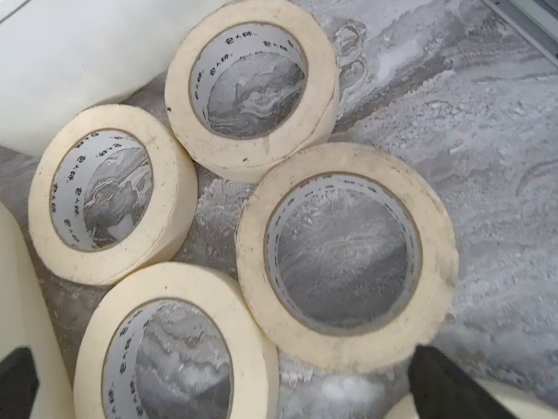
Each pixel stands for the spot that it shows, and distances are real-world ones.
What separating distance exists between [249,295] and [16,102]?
0.190 meters

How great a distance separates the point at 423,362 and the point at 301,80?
0.686 feet

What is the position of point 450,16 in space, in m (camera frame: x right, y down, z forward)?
(0.115, -0.123, 0.263)

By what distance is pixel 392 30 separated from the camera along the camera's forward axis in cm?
26.9

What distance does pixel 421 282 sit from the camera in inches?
8.13

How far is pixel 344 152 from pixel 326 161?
0.011 meters

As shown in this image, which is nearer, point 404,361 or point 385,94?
point 404,361

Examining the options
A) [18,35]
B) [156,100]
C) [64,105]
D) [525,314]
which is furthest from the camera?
[156,100]

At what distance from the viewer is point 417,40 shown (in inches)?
10.43

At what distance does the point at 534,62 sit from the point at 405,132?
0.277ft

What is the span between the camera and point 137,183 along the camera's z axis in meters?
0.281

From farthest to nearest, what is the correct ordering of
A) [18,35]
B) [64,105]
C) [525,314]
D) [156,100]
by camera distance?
[156,100]
[64,105]
[525,314]
[18,35]

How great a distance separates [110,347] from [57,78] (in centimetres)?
16.3

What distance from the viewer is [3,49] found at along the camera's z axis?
19.1 centimetres

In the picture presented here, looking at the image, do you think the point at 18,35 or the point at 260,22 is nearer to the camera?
the point at 18,35

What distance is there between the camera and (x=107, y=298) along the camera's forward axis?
0.232 meters

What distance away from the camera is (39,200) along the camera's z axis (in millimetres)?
254

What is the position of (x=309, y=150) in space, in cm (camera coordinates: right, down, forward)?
(1.6, -3.3, 22.7)

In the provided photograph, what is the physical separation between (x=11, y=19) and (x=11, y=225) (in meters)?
0.155

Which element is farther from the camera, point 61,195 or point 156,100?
point 156,100

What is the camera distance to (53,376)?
0.241 m

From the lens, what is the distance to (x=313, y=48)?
9.38 inches

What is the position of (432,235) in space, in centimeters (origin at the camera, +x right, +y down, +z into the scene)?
(7.5, 1.1, 20.9)
